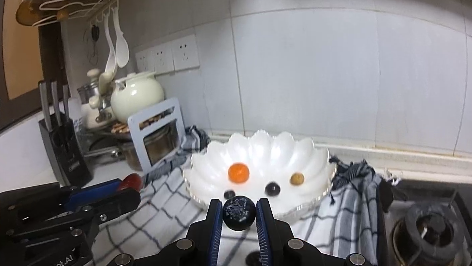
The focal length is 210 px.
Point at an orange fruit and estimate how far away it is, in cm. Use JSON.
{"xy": [238, 171], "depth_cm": 41.5}
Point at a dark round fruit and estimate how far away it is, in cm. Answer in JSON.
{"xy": [238, 209], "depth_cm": 11.8}
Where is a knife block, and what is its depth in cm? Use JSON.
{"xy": [63, 152], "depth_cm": 42.0}
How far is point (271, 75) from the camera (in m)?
0.450
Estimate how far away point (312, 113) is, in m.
0.450
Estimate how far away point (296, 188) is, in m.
0.386
